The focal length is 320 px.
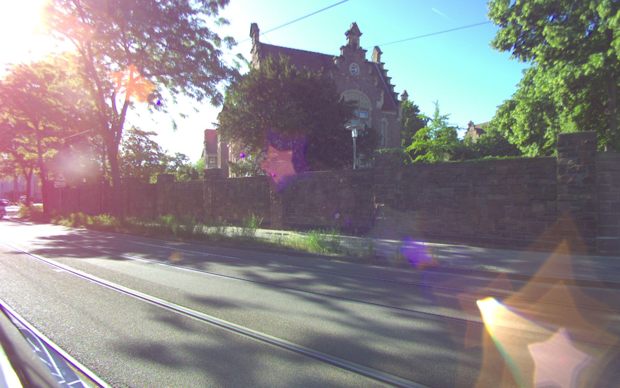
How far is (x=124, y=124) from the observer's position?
14827mm

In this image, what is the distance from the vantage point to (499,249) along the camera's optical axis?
845 cm

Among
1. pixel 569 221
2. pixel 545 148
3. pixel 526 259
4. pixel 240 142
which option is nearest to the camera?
pixel 526 259

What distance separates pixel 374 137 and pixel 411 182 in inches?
406

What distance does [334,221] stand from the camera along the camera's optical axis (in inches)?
463

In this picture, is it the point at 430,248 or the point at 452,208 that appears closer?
the point at 430,248

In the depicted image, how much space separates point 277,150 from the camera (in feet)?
67.6

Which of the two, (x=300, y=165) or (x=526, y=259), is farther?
(x=300, y=165)

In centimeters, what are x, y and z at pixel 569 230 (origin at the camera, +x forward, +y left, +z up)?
(766, -604, -83)

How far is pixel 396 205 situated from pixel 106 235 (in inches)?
483

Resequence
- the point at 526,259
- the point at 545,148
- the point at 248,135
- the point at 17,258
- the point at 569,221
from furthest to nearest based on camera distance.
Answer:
the point at 248,135
the point at 545,148
the point at 17,258
the point at 569,221
the point at 526,259

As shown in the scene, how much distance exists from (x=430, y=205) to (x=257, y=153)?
13153 millimetres

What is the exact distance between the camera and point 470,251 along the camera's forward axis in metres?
8.07

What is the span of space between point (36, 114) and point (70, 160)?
18.0 meters

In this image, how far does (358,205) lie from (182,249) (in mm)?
5869

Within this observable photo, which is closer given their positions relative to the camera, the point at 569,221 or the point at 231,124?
the point at 569,221

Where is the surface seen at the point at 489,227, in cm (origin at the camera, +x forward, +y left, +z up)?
(874, -479, -87)

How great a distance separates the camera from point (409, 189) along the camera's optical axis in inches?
397

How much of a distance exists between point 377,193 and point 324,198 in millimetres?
2215

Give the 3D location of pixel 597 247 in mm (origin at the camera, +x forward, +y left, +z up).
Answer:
(7365, -6428, -1172)

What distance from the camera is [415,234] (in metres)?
9.86

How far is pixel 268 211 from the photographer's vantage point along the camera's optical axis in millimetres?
13818

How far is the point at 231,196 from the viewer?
1524 centimetres
